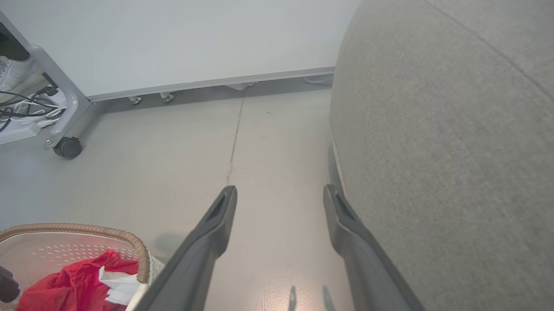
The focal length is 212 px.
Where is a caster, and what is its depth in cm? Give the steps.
Location: (67, 147)
Opposite edges: (60, 140), (76, 155)
Span in pixels = sqrt((76 - 60)^2 + (155 - 140)^2) = 22 px
Real span ≈ 5.4 cm
Distance = focal length * real span / span in pixels = 212 * 5.4 / 22 = 52.0 cm
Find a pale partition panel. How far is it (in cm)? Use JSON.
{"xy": [173, 42], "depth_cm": 49.8}
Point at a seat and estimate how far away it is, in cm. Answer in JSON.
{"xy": [454, 151], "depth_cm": 10.0}
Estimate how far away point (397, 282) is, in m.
0.059
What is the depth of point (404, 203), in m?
0.135
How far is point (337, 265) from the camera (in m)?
0.322
